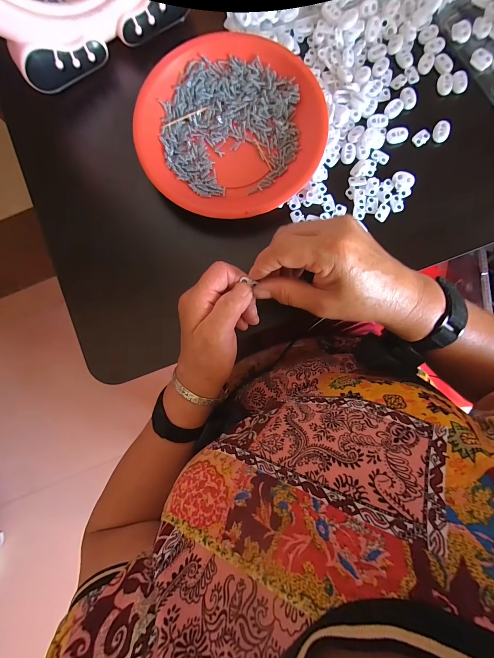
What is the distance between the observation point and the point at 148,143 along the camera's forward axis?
30.4 cm

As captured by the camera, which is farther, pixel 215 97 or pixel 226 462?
pixel 215 97

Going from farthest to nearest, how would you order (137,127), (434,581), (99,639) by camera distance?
(137,127), (99,639), (434,581)

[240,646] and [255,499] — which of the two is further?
[255,499]

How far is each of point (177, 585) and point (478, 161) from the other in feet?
1.56

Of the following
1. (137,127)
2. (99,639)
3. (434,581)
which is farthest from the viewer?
(137,127)

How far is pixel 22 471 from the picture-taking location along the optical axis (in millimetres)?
1093

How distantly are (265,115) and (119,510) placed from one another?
44.4 cm

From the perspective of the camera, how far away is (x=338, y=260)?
0.652ft

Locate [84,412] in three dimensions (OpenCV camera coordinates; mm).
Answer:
(-712, 366, 1264)

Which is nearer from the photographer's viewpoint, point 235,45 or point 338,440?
point 338,440

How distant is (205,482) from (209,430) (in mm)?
59

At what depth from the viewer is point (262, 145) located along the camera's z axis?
316 millimetres

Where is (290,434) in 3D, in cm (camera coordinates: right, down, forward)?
(3.5, 8.3, 22.8)

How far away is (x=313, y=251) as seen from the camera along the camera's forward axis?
20.1cm

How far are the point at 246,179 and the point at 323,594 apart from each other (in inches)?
13.68

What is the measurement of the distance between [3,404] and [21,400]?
5.8 centimetres

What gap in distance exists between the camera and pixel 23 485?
1084 mm

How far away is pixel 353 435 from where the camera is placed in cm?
20.5

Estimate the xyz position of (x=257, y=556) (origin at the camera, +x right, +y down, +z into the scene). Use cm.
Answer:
(0.6, 13.7, 17.3)

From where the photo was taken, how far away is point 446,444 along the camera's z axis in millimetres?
186

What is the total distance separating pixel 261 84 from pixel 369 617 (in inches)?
17.17

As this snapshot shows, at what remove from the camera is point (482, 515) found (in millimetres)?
151
